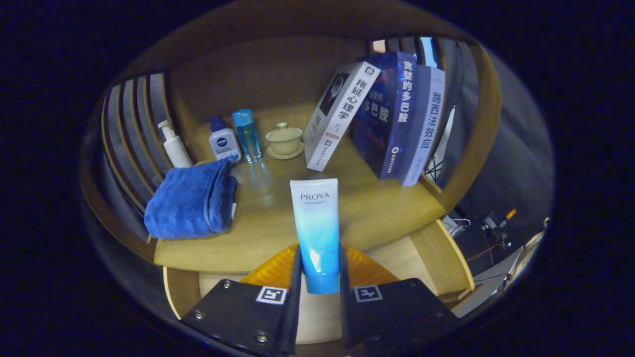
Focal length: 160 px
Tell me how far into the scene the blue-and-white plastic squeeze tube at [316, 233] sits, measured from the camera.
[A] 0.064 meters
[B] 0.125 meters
B
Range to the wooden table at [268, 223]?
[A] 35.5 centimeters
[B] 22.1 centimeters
B
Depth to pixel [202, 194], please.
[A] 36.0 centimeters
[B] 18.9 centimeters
B
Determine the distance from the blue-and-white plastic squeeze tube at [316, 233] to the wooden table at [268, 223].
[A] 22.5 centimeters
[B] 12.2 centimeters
B
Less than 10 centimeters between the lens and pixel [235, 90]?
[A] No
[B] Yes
A
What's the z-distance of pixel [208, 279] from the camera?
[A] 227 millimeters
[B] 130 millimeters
A
